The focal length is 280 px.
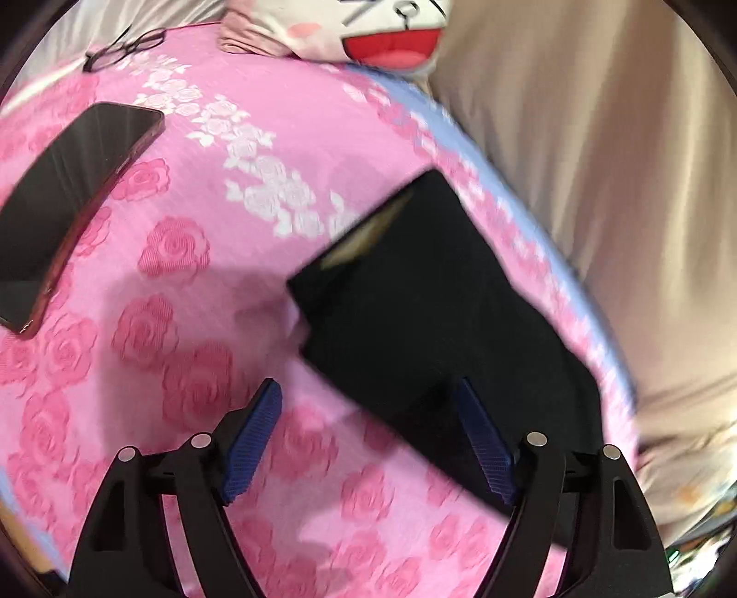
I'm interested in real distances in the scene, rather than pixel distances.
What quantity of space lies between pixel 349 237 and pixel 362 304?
5.8cm

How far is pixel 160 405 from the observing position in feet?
0.288

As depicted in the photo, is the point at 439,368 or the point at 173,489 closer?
the point at 173,489

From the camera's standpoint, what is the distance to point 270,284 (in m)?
0.139

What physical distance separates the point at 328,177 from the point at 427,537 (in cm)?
25.5

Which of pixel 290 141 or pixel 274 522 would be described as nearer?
pixel 274 522

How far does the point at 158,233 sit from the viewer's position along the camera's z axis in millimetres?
111

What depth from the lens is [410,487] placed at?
0.137 m

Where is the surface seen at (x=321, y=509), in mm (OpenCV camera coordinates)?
(-24, 96, 107)

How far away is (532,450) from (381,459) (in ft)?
0.301

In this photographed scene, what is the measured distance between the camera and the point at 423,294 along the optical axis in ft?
0.507

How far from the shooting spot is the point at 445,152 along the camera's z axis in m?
0.365

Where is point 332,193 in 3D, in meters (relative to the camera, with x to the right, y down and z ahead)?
(-0.028, -0.081, 0.192)

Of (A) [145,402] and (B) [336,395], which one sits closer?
(A) [145,402]

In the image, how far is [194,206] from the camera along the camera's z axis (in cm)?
12.7

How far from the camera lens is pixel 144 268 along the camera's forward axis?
0.102 m

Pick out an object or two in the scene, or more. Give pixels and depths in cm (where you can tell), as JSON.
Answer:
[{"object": "black pants", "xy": [428, 313]}, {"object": "pink rose-patterned bed sheet", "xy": [193, 275], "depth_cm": 11.6}, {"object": "beige curtain", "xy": [599, 183], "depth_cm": 32.6}, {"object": "cartoon plush pillow", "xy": [368, 32]}, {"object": "black phone", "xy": [69, 197]}]

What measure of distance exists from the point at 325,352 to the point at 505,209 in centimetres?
40.9
